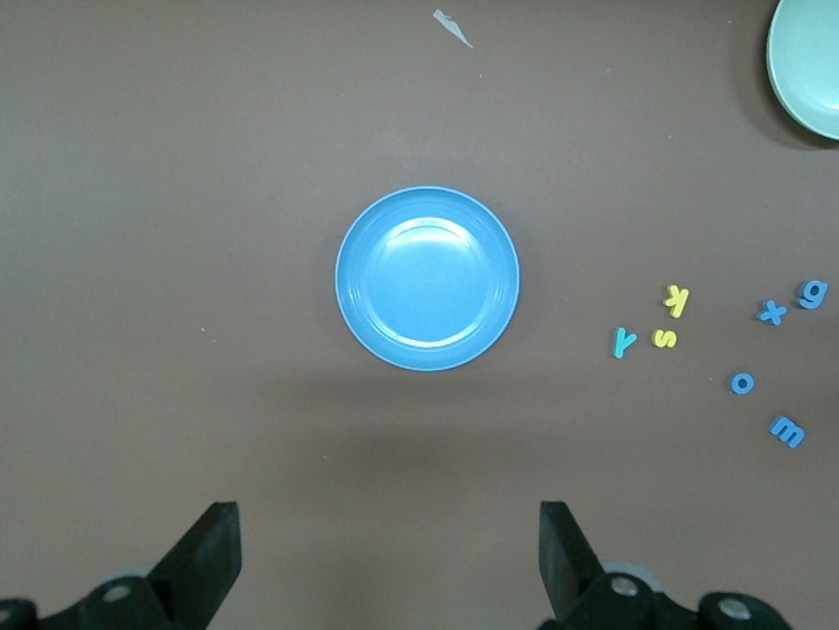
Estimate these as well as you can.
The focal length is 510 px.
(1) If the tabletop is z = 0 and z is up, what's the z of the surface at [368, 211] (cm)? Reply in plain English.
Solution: Relative to the tabletop, the height of the surface at [368, 211] is 2.2 cm.
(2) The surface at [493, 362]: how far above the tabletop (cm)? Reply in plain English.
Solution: Relative to the tabletop, the height of the surface at [493, 362] is 0.0 cm.
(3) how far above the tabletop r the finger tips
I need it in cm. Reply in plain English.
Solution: The fingertips are 41.5 cm off the tabletop.
